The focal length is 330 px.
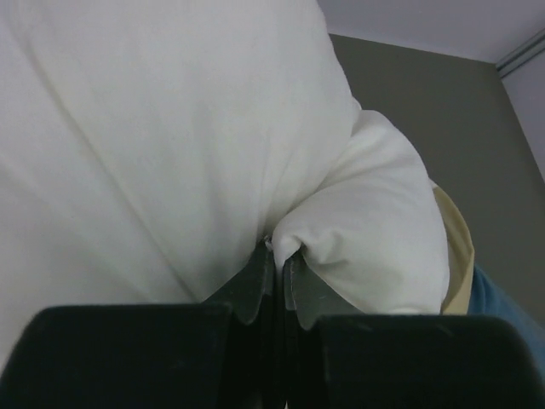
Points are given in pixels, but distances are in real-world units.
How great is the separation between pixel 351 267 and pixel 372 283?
0.039ft

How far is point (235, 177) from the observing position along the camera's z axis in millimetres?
154

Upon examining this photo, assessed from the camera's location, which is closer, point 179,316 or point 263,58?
point 179,316

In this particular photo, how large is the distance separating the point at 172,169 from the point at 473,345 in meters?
0.14

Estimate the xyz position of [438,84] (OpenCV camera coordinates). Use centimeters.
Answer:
(29.6, -22.1, 60.6)

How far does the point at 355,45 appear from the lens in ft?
1.82

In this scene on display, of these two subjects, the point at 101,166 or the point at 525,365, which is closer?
the point at 525,365

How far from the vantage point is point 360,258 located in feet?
0.46

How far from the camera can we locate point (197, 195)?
0.15 meters

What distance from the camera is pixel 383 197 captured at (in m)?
0.16

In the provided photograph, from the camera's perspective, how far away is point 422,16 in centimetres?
55.3

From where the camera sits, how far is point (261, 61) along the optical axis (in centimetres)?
15.7

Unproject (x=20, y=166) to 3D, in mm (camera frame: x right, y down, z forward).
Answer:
(-116, -17, 148)

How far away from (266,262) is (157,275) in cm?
6.8

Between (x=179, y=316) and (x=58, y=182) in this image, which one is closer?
(x=179, y=316)

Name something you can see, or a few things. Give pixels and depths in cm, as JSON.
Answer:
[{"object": "plump white pillow", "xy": [170, 128], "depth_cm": 15.6}]

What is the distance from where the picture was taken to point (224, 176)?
154 millimetres

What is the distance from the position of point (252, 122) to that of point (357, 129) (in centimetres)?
5.6
